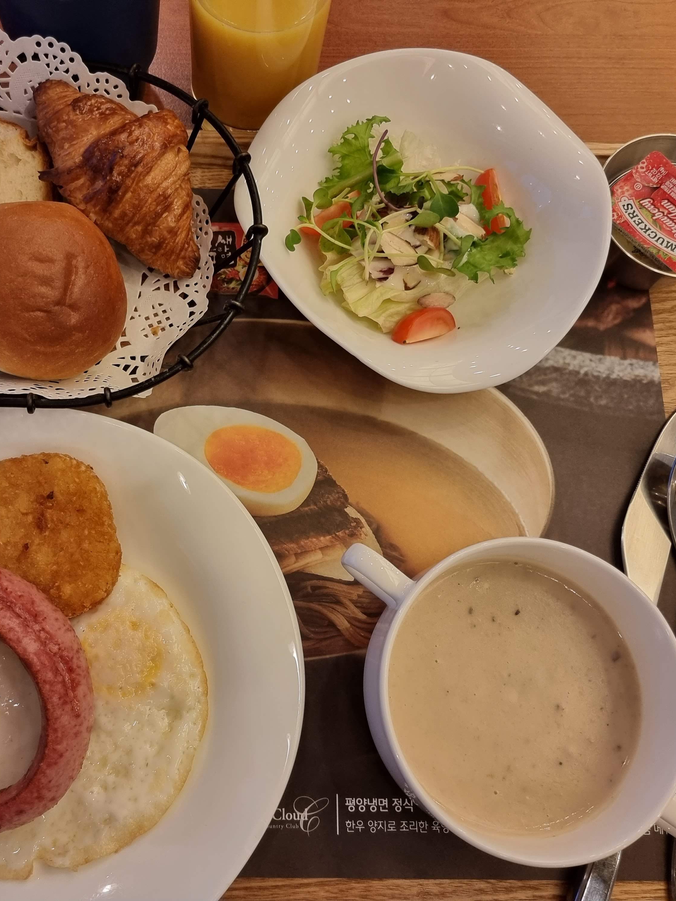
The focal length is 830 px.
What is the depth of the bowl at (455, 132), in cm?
36.3
